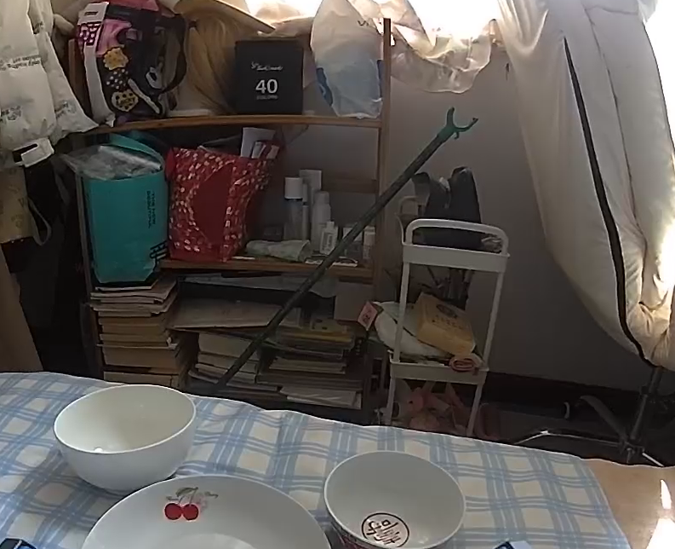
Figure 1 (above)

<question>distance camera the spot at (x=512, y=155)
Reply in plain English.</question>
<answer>About 123.9 cm.</answer>
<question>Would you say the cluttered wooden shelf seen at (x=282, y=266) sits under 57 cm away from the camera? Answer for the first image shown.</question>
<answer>No.</answer>
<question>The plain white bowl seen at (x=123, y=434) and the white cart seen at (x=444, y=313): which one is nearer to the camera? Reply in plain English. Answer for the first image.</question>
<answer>That would be the plain white bowl.</answer>
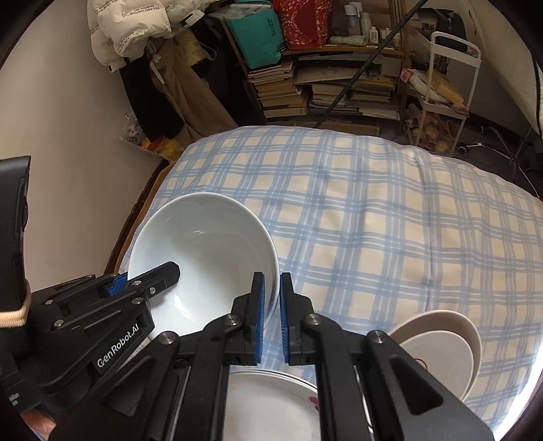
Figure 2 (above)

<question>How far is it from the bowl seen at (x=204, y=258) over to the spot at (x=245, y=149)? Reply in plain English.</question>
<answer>Somewhere around 26.9 cm.</answer>
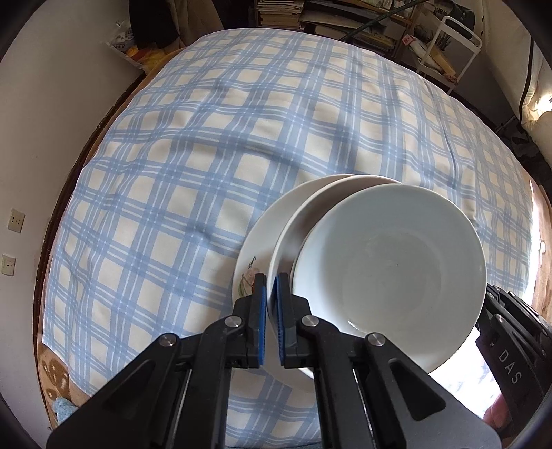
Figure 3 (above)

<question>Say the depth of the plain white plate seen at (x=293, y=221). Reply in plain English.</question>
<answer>Estimated at 11.6 cm.</answer>
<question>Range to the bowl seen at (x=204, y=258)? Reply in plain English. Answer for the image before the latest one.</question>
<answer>16.6 cm or so.</answer>
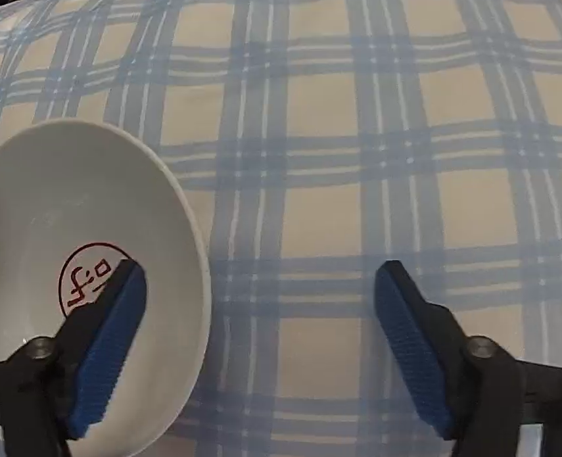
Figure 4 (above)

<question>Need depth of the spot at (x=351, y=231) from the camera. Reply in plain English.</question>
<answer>Around 14.4 cm.</answer>
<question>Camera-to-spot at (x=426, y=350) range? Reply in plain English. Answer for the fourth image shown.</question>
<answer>Depth: 8.5 cm.</answer>
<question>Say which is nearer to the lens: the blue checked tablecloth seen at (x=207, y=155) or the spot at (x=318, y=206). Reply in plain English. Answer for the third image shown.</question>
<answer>The spot at (x=318, y=206) is closer to the camera.</answer>
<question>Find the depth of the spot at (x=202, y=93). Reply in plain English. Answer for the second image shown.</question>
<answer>It's about 75.8 cm away.</answer>
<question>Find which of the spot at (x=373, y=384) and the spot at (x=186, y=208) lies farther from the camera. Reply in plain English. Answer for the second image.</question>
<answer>The spot at (x=186, y=208) is the more distant one.</answer>
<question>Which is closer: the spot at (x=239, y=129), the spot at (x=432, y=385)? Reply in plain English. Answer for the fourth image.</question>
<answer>The spot at (x=432, y=385) is closest.</answer>
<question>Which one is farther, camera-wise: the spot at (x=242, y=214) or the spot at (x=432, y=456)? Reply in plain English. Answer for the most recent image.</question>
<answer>Farther: the spot at (x=242, y=214)</answer>
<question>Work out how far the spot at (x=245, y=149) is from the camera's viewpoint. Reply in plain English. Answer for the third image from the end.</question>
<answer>Its depth is about 37.4 cm.</answer>
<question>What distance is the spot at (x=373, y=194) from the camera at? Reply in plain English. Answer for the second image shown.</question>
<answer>It's about 25.5 cm away.</answer>
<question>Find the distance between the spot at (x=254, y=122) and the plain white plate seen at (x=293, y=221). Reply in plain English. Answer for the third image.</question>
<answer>Looks like 14.8 cm.</answer>
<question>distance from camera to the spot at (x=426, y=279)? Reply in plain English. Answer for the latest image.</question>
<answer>It's roughly 13.2 cm from the lens.</answer>
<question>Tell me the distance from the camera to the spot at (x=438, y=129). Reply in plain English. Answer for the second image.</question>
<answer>It's 63.6 cm away.</answer>
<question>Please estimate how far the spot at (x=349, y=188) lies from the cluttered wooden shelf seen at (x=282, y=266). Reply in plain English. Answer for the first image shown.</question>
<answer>About 30.1 cm apart.</answer>
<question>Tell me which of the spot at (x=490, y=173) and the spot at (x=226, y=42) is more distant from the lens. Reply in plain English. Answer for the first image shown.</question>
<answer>The more distant is the spot at (x=490, y=173).</answer>
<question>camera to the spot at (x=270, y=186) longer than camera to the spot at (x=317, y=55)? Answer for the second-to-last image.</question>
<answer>No.</answer>
